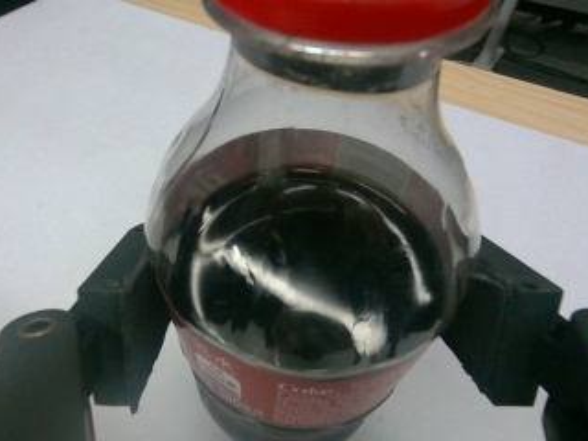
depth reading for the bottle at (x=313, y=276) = 66 millimeters
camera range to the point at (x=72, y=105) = 295 millimeters
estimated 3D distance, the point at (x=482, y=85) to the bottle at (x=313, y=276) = 337 millimeters
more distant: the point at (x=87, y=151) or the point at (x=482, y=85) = the point at (x=482, y=85)
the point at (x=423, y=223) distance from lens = 69 millimeters
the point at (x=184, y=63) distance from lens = 337 millimeters
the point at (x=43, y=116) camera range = 286 millimeters
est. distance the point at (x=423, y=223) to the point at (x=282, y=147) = 27 millimeters
